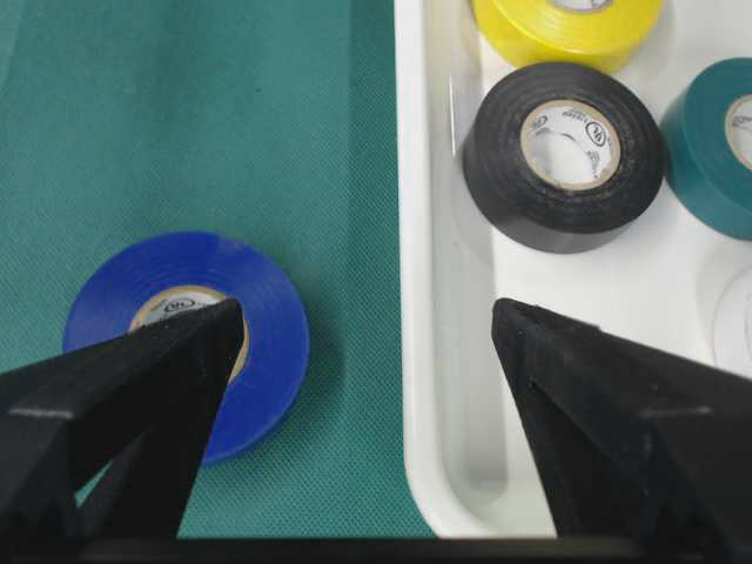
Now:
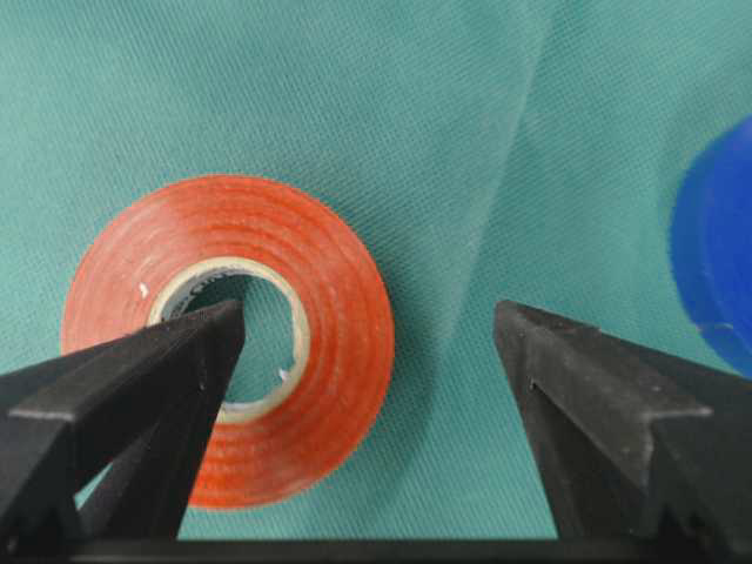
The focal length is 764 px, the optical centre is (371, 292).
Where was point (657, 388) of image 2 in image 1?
on the gripper
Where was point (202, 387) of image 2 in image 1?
on the gripper
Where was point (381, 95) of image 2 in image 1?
out of view
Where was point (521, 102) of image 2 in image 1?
out of view
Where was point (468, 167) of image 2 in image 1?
out of view
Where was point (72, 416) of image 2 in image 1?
on the gripper
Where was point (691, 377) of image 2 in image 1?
on the gripper
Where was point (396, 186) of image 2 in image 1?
out of view
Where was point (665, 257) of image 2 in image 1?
hidden
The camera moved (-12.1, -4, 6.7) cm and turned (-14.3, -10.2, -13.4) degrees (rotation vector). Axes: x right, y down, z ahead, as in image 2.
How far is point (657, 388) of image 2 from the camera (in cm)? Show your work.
In image 1: it moves with the camera, so can't triangulate
Depth ≈ 9.6 cm
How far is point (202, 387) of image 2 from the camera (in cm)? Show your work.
In image 1: it moves with the camera, so can't triangulate
Depth ≈ 13.5 cm
